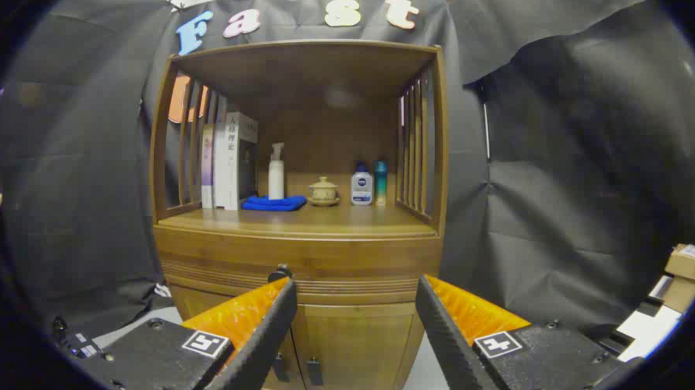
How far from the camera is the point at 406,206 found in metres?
0.631

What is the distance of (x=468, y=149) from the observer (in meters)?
0.996

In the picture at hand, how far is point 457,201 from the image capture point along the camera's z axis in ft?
3.322

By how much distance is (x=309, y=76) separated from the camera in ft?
1.814

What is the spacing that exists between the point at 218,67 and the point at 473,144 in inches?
40.14

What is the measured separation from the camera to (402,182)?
0.710 metres

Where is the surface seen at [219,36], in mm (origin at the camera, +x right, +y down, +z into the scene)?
(-739, -998, 983)

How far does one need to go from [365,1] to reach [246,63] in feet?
3.523

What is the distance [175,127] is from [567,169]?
5.637 feet

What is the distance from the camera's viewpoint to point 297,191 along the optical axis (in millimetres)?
760

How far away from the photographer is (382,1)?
3.164 feet

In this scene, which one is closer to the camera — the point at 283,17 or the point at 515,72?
the point at 515,72

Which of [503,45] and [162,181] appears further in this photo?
[503,45]

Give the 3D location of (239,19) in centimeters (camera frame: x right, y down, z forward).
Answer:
(-64.0, -112.6, 96.7)

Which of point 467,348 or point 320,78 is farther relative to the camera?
point 320,78

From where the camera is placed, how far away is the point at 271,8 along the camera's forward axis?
962 millimetres

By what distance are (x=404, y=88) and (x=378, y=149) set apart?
0.759 feet

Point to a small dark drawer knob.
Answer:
(279, 273)
